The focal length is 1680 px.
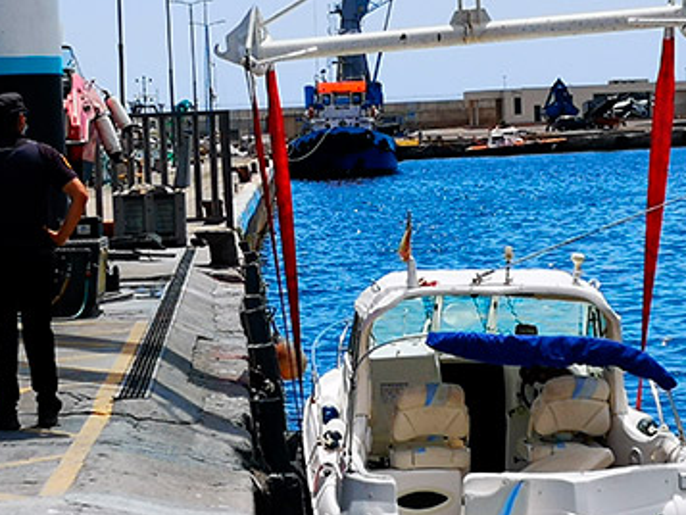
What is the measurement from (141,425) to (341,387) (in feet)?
9.48

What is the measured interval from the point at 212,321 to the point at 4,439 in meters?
8.26

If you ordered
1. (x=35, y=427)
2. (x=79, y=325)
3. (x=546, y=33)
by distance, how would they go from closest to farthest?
(x=35, y=427) → (x=546, y=33) → (x=79, y=325)

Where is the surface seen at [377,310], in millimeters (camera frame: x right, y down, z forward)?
(247, 378, 12028)

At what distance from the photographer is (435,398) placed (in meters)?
11.5

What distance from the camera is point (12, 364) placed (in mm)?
10720

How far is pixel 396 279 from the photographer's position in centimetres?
1296

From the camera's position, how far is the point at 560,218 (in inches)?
2606

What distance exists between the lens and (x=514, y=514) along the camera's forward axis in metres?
9.89

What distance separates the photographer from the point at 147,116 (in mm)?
34518

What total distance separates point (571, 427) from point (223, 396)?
333 cm

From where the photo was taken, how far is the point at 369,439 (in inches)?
462

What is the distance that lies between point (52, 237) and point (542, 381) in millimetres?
3585

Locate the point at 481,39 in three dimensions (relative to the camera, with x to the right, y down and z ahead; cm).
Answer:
(108, -171, 1320)

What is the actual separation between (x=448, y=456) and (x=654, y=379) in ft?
5.37

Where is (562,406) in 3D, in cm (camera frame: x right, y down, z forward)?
(149, 101, 1147)

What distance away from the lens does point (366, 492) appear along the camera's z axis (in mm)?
10199

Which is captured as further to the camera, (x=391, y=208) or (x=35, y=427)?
(x=391, y=208)

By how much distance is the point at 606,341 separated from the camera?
1058 cm

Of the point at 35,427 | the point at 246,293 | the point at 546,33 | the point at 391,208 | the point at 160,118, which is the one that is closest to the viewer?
the point at 35,427

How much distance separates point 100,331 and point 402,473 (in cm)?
578

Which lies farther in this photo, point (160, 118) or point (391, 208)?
point (391, 208)
